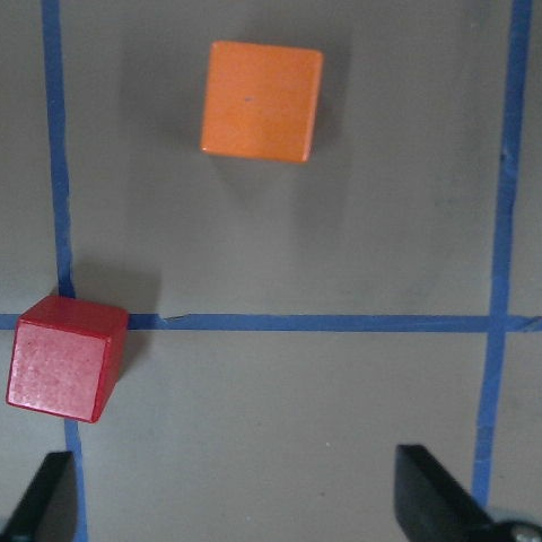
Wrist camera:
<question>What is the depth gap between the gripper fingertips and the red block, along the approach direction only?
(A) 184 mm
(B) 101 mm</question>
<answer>B</answer>
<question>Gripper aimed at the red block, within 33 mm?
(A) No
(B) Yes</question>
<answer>A</answer>
